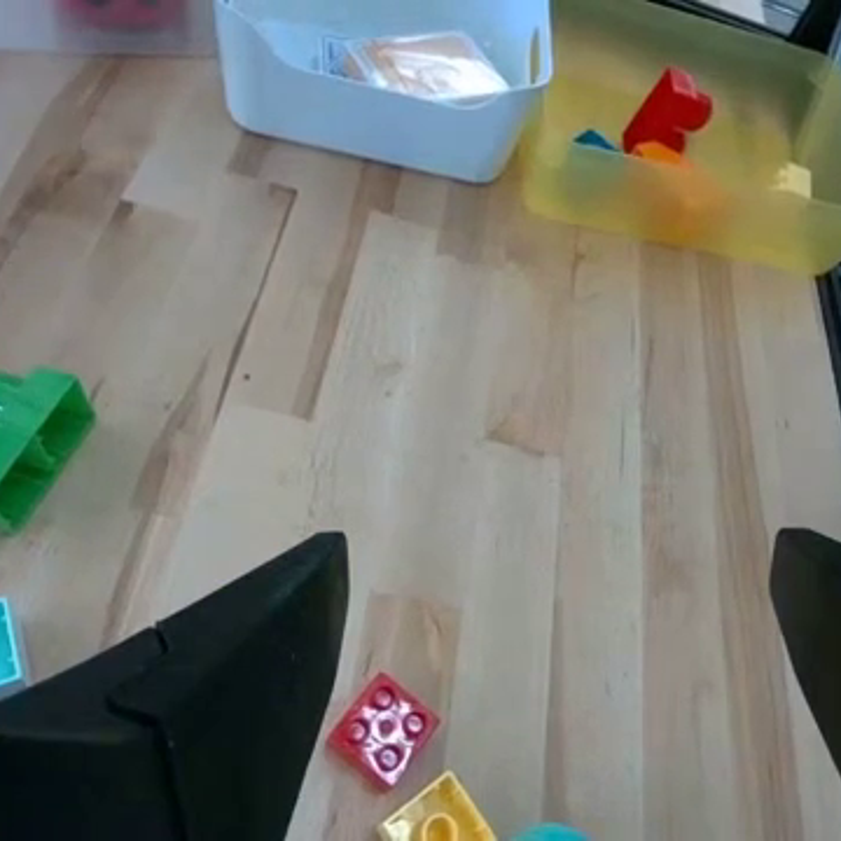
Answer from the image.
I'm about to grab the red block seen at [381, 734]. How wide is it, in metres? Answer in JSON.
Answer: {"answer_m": 0.031}
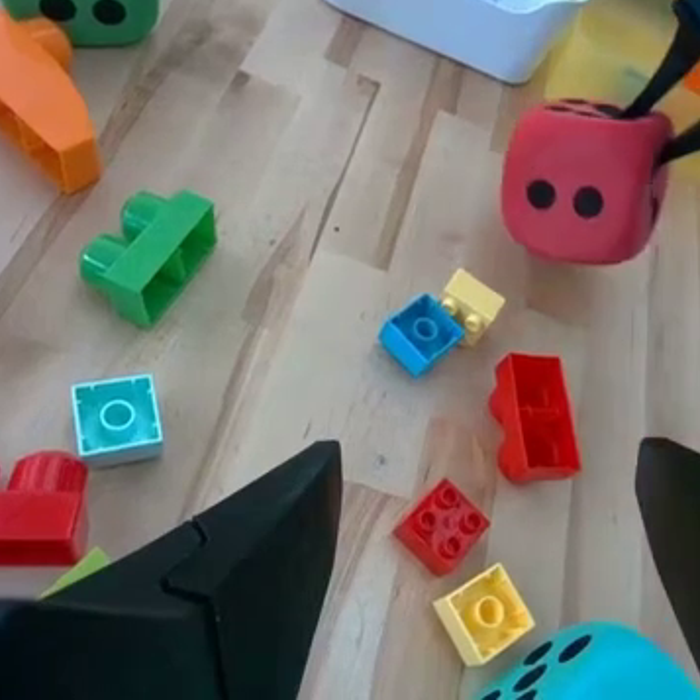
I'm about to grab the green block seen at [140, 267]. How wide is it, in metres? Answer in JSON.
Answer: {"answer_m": 0.042}
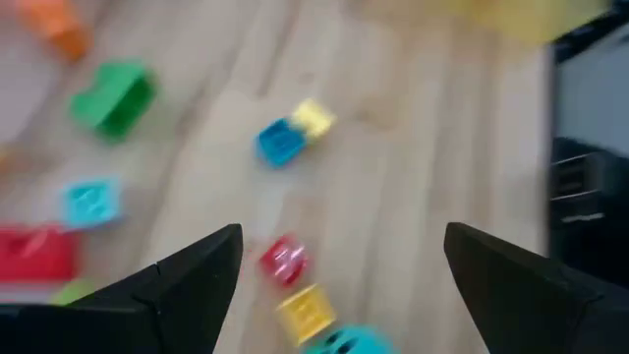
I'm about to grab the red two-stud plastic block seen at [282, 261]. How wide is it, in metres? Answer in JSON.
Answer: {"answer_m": 0.035}
